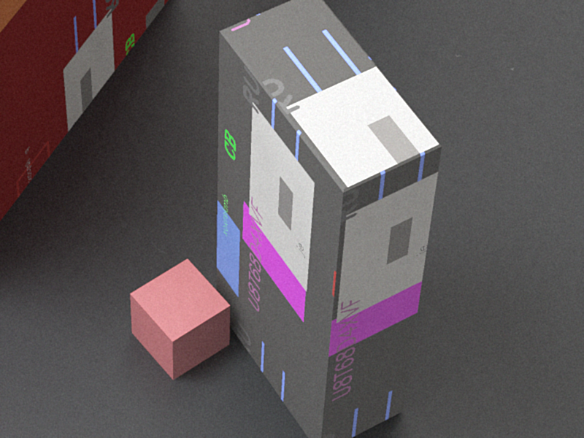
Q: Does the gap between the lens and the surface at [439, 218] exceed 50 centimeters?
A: yes
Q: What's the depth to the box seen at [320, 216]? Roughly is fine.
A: 76 centimeters
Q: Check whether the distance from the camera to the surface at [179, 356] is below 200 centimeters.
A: yes
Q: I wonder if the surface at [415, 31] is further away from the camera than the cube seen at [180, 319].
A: yes
